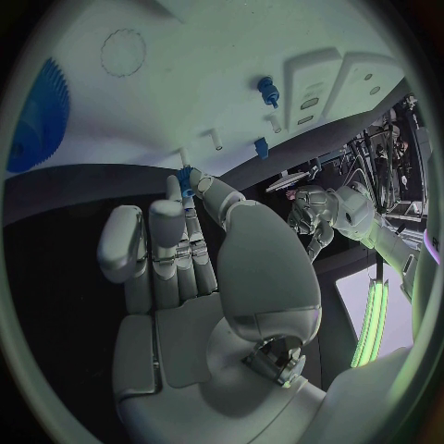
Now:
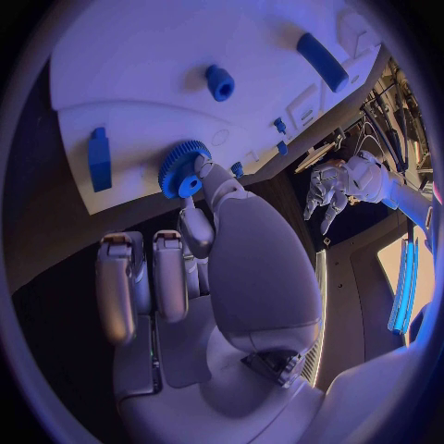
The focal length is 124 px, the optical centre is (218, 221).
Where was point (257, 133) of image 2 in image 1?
[225, 91]
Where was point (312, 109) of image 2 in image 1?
[318, 98]
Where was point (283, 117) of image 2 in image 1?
[277, 83]
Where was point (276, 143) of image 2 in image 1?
[255, 138]
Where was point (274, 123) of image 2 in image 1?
[259, 85]
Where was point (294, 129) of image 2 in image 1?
[284, 126]
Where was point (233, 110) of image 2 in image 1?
out of view
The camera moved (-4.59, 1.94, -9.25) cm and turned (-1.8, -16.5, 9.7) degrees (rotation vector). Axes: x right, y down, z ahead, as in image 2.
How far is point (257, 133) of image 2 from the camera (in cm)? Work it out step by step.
Match in image 1: (225, 91)
Lens distortion: too large to triangulate
Estimated depth: about 16.6 cm
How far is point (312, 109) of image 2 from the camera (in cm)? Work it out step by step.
Match in image 1: (318, 98)
Lens distortion: too large to triangulate
Estimated depth: about 14.3 cm
